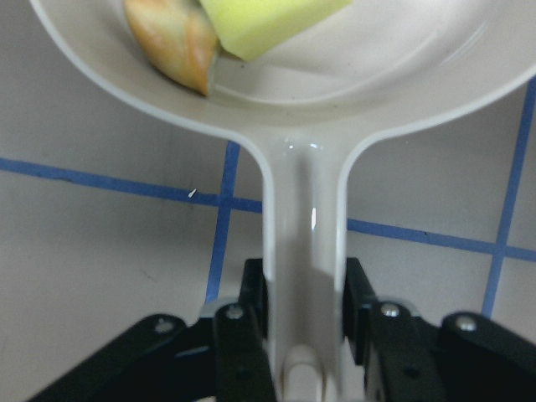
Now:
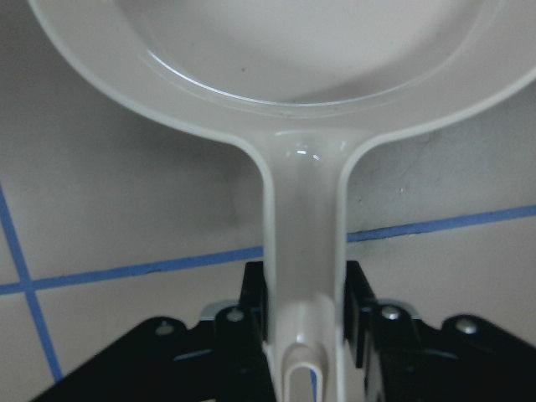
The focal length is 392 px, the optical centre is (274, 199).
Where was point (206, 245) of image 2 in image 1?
[128, 170]
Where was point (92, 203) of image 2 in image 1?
[27, 86]
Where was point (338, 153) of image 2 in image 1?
moved
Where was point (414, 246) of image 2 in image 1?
hidden
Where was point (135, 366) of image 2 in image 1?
on the gripper
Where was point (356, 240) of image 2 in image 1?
hidden
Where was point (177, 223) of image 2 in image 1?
[107, 136]
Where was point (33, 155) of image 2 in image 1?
out of view
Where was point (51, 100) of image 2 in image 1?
out of view
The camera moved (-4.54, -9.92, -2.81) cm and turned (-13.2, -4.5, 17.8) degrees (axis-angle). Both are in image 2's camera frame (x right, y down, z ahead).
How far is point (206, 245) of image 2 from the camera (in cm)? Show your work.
In image 1: (128, 170)
Lens distortion: small
Without the rotation = (128, 170) rotated by (13.2, 4.5, -17.8) degrees = (142, 122)
Parallax in y = 122 − 245 = -123 px
Pixels from centre = 122 − 199 = -77 px
Depth = (focal length × move down − pixels from centre × move ahead) / parallax = (392 × (-9.92) − (-77) × (-2.81)) / (-123) = (-3888.64 − 216.37) / (-123) = -4105.01 / (-123) = 33.4 cm
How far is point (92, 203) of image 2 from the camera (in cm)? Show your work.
In image 1: (27, 86)
Lens distortion: small
Without the rotation = (27, 86) rotated by (13.2, 4.5, -17.8) degrees = (15, 72)
Parallax in y = 72 − 203 = -131 px
Pixels from centre = 72 − 199 = -127 px
Depth = (focal length × move down − pixels from centre × move ahead) / parallax = (392 × (-9.92) − (-127) × (-2.81)) / (-131) = (-3888.64 − 356.87) / (-131) = -4245.51 / (-131) = 32.4 cm
